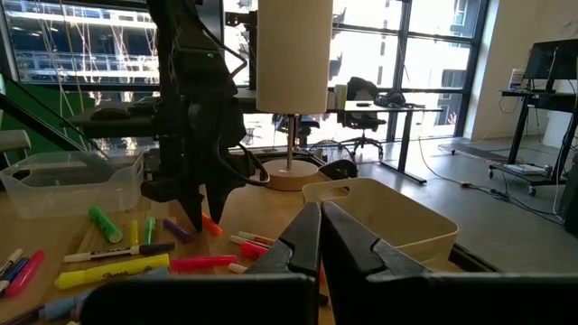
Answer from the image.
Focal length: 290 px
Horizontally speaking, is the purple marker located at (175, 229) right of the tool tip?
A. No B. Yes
A
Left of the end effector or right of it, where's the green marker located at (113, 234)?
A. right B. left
B
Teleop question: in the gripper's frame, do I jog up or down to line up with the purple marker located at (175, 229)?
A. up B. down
B
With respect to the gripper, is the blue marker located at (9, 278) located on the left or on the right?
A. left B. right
A
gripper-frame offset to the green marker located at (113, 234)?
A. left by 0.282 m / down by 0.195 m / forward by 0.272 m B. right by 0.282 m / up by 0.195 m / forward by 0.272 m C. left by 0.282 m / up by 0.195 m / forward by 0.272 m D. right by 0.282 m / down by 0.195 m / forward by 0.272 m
A
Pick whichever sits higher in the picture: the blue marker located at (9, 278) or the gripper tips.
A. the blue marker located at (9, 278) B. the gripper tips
B
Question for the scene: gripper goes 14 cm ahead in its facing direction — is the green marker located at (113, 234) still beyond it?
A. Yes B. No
A
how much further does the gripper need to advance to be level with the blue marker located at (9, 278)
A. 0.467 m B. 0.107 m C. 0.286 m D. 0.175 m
D
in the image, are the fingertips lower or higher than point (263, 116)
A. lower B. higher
A
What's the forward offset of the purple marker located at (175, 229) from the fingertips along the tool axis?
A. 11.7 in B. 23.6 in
A
